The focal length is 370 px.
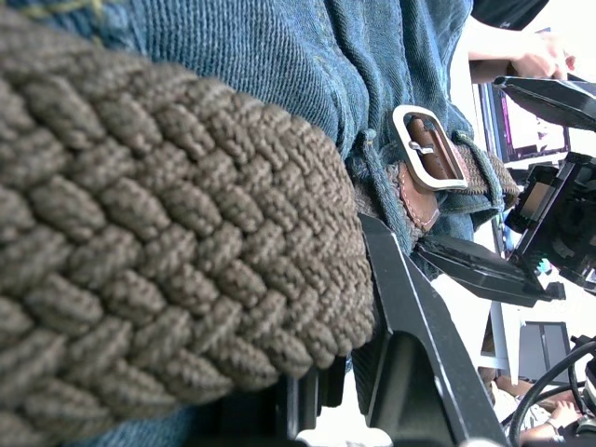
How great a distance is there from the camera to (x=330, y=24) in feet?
0.400

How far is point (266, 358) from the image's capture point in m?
0.052

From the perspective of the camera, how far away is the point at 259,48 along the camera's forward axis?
76mm

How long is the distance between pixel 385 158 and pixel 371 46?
0.174ft

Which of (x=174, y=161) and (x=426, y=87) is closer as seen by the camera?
(x=174, y=161)

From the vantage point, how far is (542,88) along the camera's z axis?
16.6 centimetres

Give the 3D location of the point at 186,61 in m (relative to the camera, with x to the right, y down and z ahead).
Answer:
(-0.019, -0.028, 0.065)

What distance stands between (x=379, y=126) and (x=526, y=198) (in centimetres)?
11.2

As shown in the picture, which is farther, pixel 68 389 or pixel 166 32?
pixel 166 32

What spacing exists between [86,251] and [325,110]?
2.63 inches

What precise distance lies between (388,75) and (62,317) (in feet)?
0.482

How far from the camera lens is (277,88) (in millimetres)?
82

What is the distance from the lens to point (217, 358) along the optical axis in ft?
0.161

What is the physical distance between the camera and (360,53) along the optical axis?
0.438 feet

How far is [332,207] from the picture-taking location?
6.1 cm

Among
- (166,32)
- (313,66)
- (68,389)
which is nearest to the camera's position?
(68,389)

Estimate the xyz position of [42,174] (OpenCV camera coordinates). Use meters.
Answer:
(-0.028, -0.005, 0.041)

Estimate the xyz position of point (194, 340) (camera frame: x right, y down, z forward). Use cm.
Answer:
(-1.3, 1.6, 4.8)

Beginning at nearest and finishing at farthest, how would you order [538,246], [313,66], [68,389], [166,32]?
[68,389]
[166,32]
[313,66]
[538,246]

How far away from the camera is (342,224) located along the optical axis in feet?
0.200

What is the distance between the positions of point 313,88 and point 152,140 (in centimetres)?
5.1

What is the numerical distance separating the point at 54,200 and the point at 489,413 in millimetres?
65

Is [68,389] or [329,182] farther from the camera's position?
[329,182]
